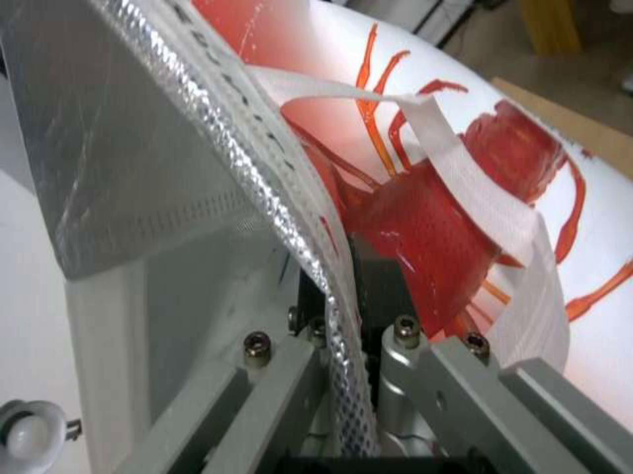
| the spot at pixel (628, 119) z distance from camera | 3.9 ft |
| range the spot at pixel (606, 112) to the spot at pixel (527, 80) | 1.6 ft |
| farther of the spot at pixel (610, 149) and the spot at pixel (594, 35) | the spot at pixel (594, 35) |
